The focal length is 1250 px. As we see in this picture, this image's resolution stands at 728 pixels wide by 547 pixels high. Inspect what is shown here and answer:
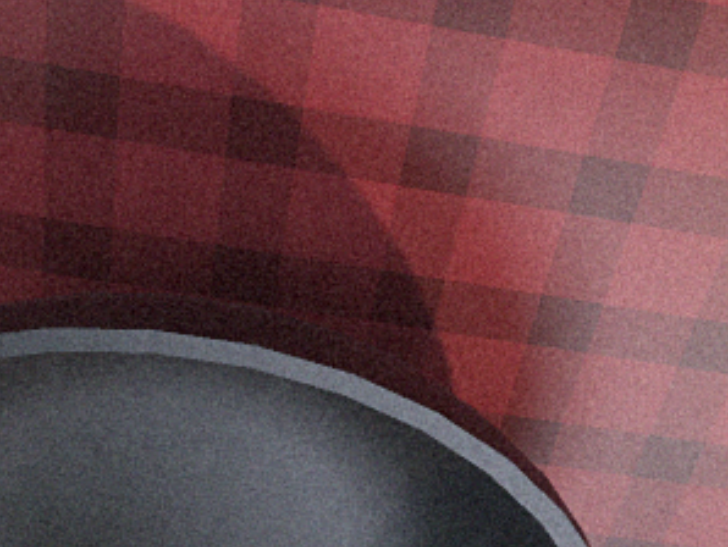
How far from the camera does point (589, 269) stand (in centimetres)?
16.1

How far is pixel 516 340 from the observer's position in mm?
168

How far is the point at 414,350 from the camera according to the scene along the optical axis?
170 mm

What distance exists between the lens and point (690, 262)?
16.0 cm

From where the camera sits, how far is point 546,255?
160 mm

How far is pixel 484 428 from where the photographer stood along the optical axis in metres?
0.140
